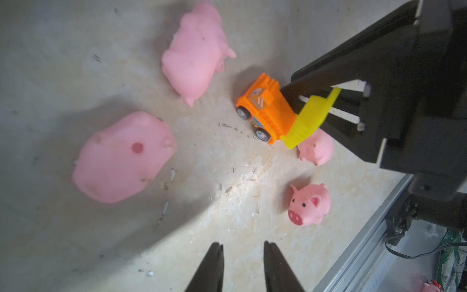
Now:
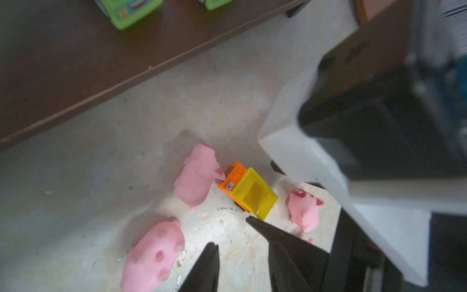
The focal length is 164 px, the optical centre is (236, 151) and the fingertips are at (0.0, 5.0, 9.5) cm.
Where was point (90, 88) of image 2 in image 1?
out of view
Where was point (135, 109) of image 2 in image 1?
out of view
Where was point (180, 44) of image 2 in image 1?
out of view
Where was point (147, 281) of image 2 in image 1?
[118, 177]
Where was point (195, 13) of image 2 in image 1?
out of view
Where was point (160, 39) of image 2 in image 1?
out of view
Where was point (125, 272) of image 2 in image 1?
[81, 155]
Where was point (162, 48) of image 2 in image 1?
out of view
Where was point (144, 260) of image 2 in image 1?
[114, 143]
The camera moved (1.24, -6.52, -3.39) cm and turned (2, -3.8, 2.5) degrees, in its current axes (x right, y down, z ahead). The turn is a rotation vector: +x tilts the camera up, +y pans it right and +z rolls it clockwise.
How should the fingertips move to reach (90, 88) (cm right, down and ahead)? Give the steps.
Match in image 1: out of view, so can't triangulate
Estimated depth ≈ 8.1 cm
Right of the camera ≈ -7.3 cm
Down from the camera ≈ -2.9 cm
Offset = (right, down, depth) - fingertips = (-7.3, -2.9, 8.1) - (0.0, 5.0, 9.5) = (-7.3, -7.9, -1.4) cm
Between the fingers? no
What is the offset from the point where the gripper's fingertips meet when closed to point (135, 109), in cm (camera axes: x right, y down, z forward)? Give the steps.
Match in image 1: out of view, so can't triangulate
Estimated depth ≈ 12.3 cm
Right of the camera ≈ -7.7 cm
Down from the camera ≈ -2.9 cm
Offset = (right, down, depth) - fingertips = (-7.7, -2.9, 12.3) - (0.0, 5.0, 9.5) = (-7.7, -7.9, 2.8) cm
Between the fingers? no
